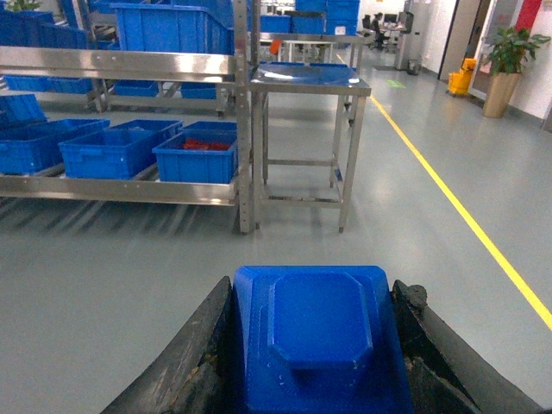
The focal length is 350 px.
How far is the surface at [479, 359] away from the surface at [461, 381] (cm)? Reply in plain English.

The segment joining the surface at [479, 359] and the surface at [461, 381] has a length of 0.7 centimetres.

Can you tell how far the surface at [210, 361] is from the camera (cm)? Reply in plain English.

The surface at [210, 361] sits 7.0 centimetres from the camera.

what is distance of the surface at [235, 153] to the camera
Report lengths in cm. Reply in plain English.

The image puts the surface at [235, 153] at a depth of 173.1 centimetres.

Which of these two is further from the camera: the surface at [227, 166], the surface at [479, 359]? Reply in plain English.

From the camera's viewpoint, the farther of the surface at [227, 166] and the surface at [479, 359] is the surface at [227, 166].

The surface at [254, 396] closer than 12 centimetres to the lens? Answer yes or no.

Yes.

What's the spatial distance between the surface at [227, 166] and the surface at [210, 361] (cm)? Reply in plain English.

The actual distance between the surface at [227, 166] and the surface at [210, 361] is close to 156.9 centimetres.

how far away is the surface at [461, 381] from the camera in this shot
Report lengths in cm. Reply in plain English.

Judging by eye, the surface at [461, 381] is 6.4 centimetres from the camera.

